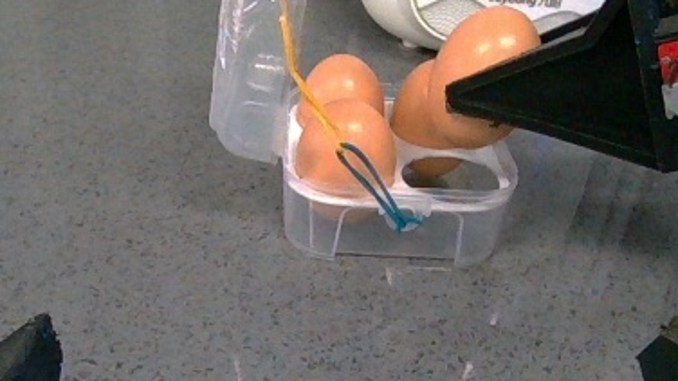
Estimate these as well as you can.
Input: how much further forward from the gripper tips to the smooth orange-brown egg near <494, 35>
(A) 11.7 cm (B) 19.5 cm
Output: (B) 19.5 cm
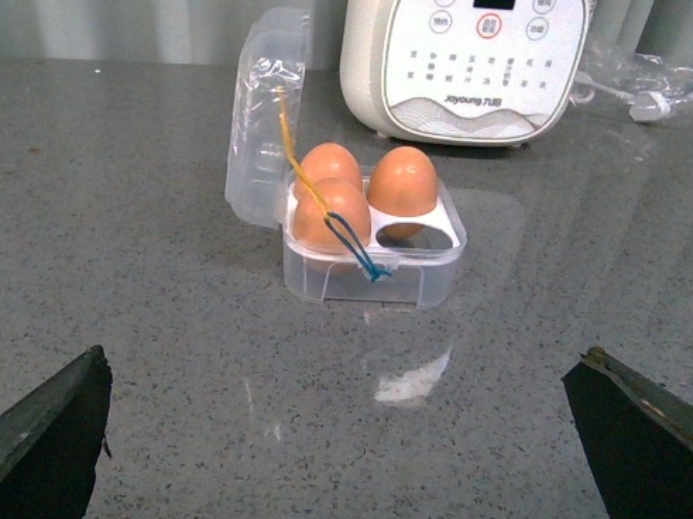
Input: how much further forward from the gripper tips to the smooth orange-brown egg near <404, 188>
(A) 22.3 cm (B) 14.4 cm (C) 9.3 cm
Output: (A) 22.3 cm
